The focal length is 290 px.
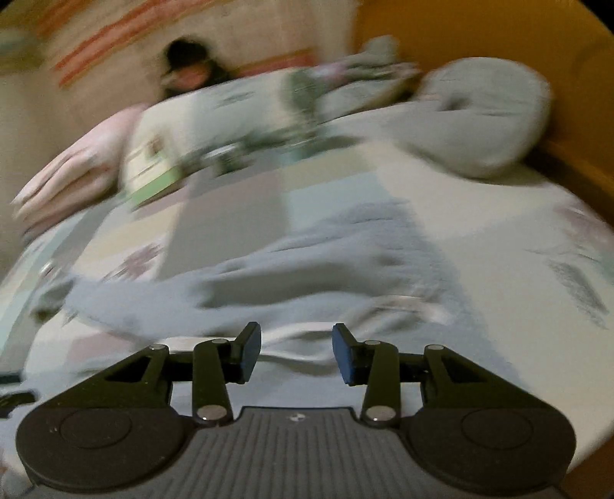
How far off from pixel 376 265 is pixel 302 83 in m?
0.459

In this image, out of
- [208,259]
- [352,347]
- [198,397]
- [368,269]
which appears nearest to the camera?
[198,397]

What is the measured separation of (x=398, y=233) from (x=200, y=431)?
0.289 meters

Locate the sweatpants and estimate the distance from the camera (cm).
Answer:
(326, 268), 28.1 cm

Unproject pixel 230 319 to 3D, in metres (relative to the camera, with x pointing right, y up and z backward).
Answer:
(-0.071, -0.058, -0.286)

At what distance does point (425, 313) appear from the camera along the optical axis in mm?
230

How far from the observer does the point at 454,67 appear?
1.438 ft

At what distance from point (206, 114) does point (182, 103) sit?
138 mm

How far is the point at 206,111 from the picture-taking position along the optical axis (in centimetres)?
71.3

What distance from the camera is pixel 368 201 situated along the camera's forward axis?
421 millimetres

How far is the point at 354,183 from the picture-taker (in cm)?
47.3

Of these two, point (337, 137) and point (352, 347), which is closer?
point (352, 347)

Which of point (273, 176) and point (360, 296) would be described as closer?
point (360, 296)

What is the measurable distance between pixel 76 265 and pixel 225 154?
18.92 inches

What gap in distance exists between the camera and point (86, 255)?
0.596 meters

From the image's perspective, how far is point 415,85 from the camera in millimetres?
762

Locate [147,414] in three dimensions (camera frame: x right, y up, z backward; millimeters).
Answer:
(-34, -33, -51)

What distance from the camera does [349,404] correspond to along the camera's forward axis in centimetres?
21.0
